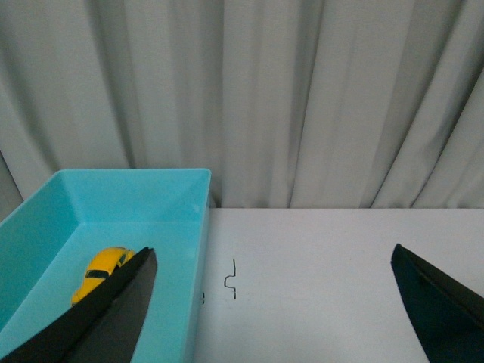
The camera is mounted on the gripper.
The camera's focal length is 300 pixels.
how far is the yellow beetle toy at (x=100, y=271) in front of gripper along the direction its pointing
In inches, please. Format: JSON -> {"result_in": 7.5}
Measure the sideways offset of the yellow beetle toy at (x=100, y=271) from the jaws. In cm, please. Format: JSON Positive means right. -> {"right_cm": -18.2}
